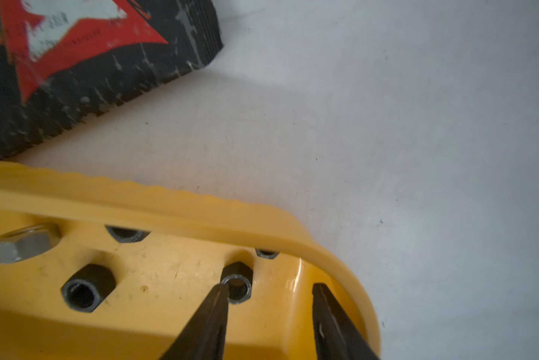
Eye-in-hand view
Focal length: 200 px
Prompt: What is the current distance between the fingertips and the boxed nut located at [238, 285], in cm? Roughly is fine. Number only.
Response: 5

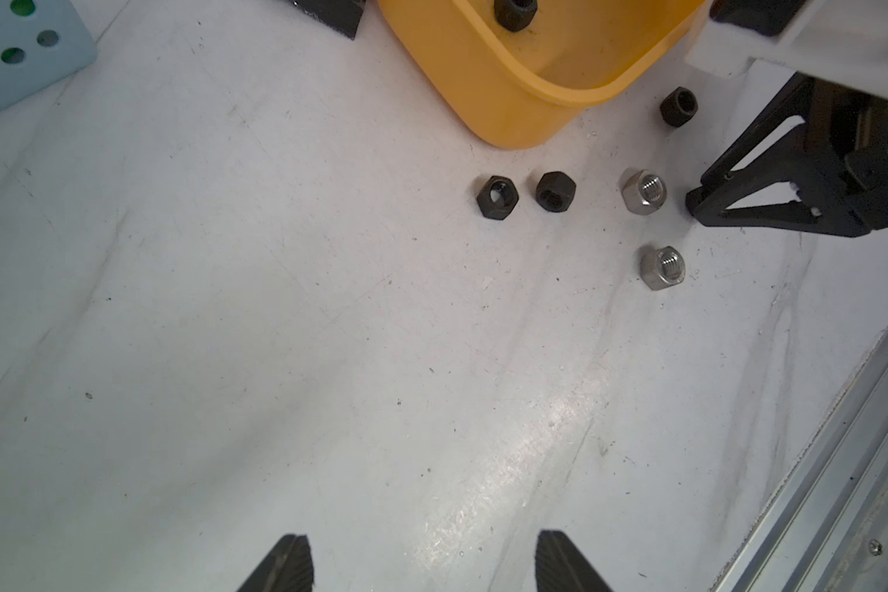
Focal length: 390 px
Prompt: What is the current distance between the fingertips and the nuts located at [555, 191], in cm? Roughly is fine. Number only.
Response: 20

